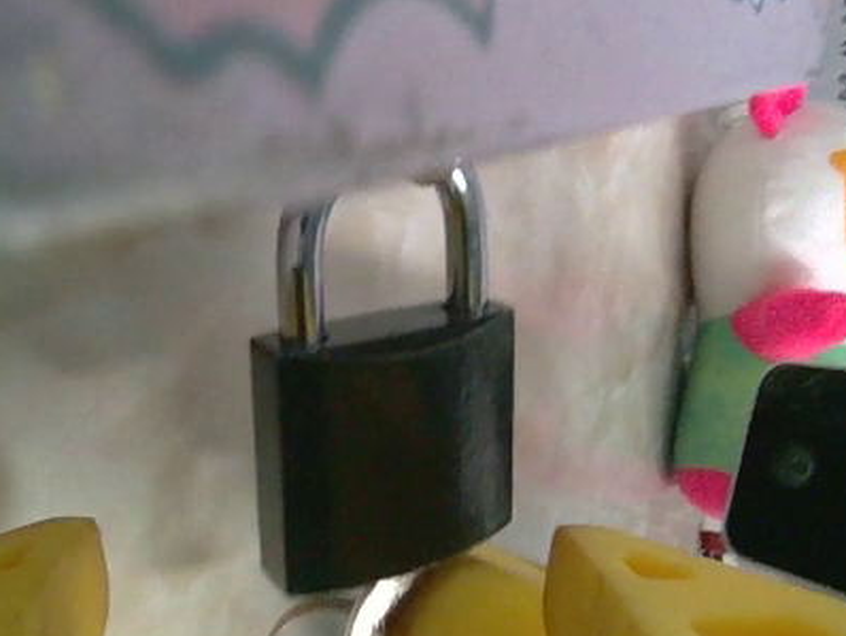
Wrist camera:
(1) Say the plush toy is blown leftward. Does it drift toward the middle or the edge of the image?
Solution: the middle
(2) When passing the shackle over to the plush toy, does the object travel leftward in the photo?
Solution: no
(3) Suppose a lens blur is added that grows stronger with distance from the camera. Which of the plush toy or the shackle would be less blurred?
Solution: the shackle
